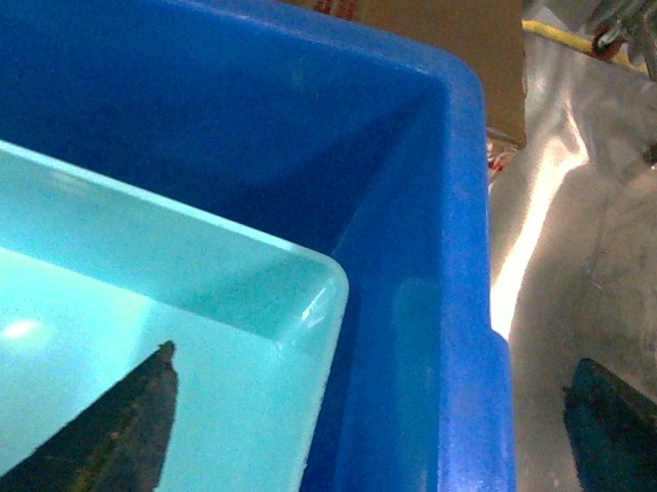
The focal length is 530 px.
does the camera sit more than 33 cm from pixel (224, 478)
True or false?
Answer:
false
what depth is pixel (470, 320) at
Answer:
15.2 cm
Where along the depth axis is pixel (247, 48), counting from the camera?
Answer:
20.5 cm
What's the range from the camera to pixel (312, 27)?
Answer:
20.2 cm
